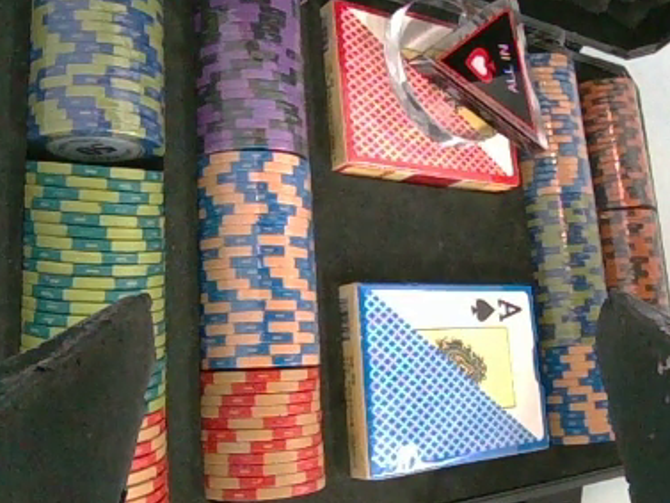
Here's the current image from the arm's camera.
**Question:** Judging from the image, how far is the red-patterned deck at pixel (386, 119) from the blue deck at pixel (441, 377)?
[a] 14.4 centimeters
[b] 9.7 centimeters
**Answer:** b

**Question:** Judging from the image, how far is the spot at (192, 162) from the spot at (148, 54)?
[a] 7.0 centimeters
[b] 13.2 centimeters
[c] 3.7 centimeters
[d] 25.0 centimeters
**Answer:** c

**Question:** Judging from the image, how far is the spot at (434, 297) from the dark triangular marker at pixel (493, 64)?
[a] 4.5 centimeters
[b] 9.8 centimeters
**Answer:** b

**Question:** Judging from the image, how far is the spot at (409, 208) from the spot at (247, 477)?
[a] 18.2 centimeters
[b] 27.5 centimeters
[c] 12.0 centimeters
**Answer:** c

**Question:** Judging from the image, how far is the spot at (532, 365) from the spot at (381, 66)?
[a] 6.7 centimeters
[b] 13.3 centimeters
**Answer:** b

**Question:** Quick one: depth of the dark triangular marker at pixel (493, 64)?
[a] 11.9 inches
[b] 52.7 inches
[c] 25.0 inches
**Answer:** a

